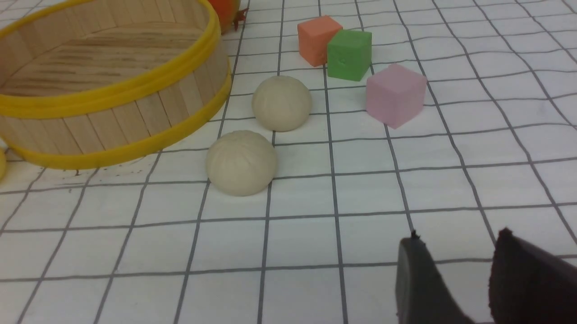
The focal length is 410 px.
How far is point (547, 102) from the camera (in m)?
0.332
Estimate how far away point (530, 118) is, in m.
0.322
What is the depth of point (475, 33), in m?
0.427
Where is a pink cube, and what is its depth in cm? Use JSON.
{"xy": [395, 86], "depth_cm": 32.5}
